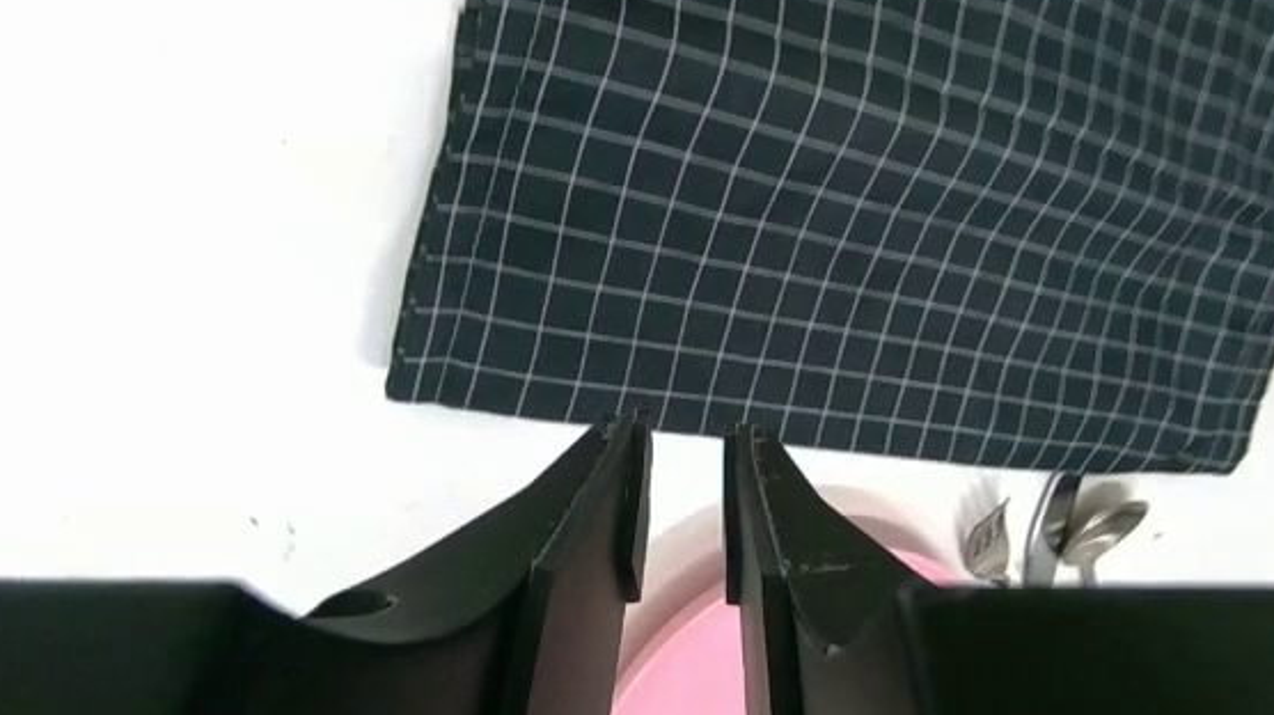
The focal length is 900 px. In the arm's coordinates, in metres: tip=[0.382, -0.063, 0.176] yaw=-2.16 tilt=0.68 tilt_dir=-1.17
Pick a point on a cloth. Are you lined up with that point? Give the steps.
Cloth: at (897, 115)
Where the gripper would land, going straight down: (501, 246)
Gap right in the image ~ 0.140 m
Gap up in the image ~ 0.037 m
Image right, in the arm's axes = (cos(yaw), sin(yaw)) = (cos(-2.16), sin(-2.16)) = (-0.556, -0.831)
Image up, in the arm's axes = (-sin(yaw), cos(yaw)) = (0.831, -0.556)
Move = gap right * image right + gap up * image up = 0.140 * (-0.556, -0.831) + 0.037 * (0.831, -0.556) = (-0.047, -0.137) m
New position = tip + move = (0.382, -0.063) + (-0.047, -0.137) = (0.335, -0.200) m
Distance to move = sqrt((-0.047)**2 + (-0.137)**2) = 0.145 m
Lined up (within 0.02 m)? 0.145 >= 0.02, so no
